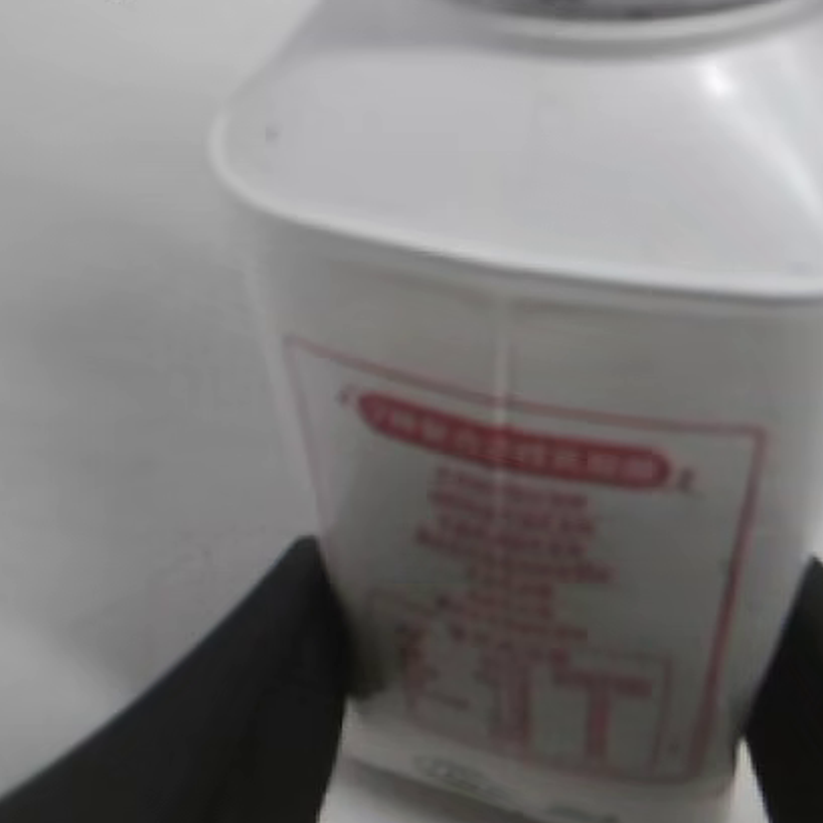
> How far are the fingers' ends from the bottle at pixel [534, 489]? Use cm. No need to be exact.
4 centimeters
